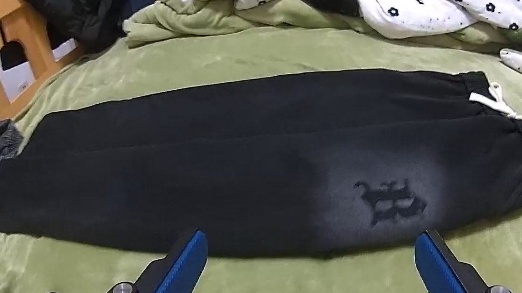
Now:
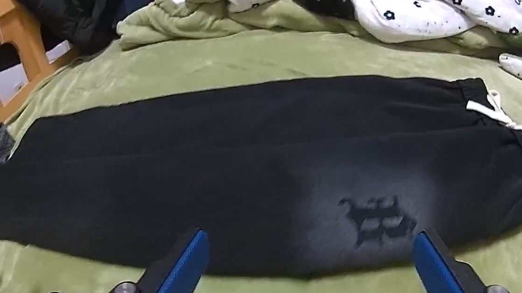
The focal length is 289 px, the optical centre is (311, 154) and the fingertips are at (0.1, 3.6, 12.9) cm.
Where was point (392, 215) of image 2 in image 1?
[404, 197]
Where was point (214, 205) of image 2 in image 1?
[232, 190]
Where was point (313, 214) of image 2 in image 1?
[330, 197]
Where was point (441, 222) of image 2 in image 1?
[448, 204]
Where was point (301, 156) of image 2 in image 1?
[316, 143]
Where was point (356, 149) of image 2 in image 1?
[368, 137]
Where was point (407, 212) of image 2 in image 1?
[417, 194]
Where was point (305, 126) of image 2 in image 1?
[317, 117]
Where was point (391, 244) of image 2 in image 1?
[404, 223]
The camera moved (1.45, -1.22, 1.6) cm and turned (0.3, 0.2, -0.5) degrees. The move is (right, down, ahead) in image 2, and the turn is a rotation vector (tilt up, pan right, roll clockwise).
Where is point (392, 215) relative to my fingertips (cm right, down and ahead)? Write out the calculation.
Match in image 1: (404, 197)
Lens distortion: small
With the camera's turn undone = (404, 197) rotated by (-0.3, -0.2, 0.5) degrees = (403, 199)
Shift in y = 199 - 215 = -16 px
Pixels from centre = 199 - 154 = 45 px
Depth = (focal length * move down - pixels from centre * move ahead) / shift = (289 * (-1.22) - 45 * 1.6) / (-16) = (-352.58 - 72) / (-16) = -424.58 / (-16) = 26.5 cm
Right of the camera: about 7.8 cm
Down from the camera: about 5.9 cm
From the fingertips = (right, down, depth) - fingertips = (7.8, 5.9, 26.5) - (0.1, 3.6, 12.9) = (7.7, 2.3, 13.6) cm
Is that point where the fingertips would close? no
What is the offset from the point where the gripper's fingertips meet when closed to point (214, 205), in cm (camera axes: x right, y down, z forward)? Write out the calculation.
Match in image 1: (232, 190)
Lens distortion: too large to triangulate
Estimated depth: about 26.8 cm
Right of the camera: about -9.5 cm
Down from the camera: about 4.9 cm
From the fingertips = (right, down, depth) - fingertips = (-9.5, 4.9, 26.8) - (0.1, 3.6, 12.9) = (-9.6, 1.3, 13.9) cm
Is that point where the fingertips would close? no
